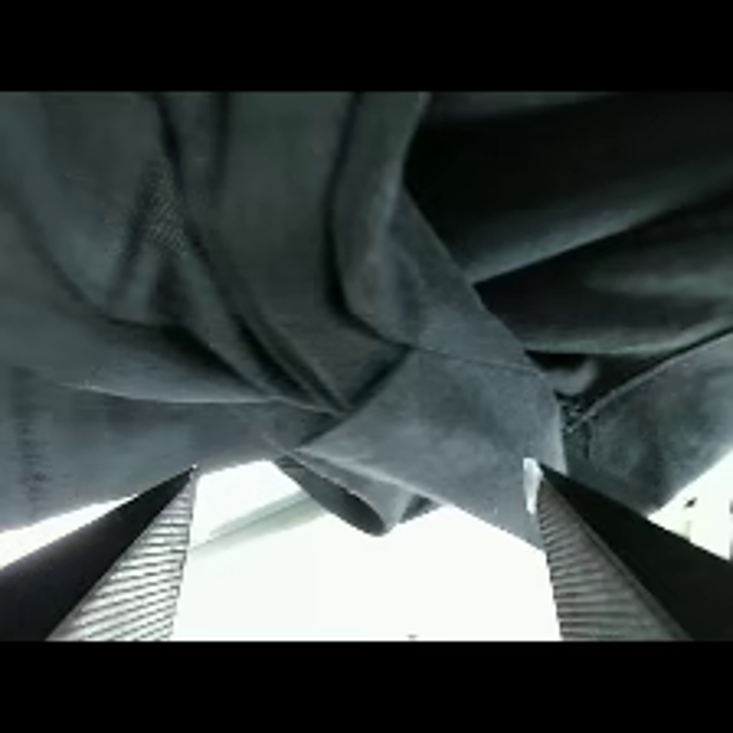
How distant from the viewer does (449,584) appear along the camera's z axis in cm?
33.7

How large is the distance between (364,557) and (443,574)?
44 mm

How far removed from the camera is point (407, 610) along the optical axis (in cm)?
32.6

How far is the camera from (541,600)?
1.263ft

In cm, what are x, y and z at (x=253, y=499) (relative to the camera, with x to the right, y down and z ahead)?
(-3.1, 4.2, 27.3)

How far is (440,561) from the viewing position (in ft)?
1.082

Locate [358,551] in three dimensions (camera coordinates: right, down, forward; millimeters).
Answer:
(6, 67, 305)

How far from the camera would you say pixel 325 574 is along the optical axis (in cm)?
30.0

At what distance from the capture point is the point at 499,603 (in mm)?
363

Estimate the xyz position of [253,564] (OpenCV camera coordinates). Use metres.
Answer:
(-0.031, 0.066, 0.281)

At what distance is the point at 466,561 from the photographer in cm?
33.9

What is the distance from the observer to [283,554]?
28.7cm

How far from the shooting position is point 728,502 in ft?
1.533

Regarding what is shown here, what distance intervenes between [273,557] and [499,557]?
0.118 metres
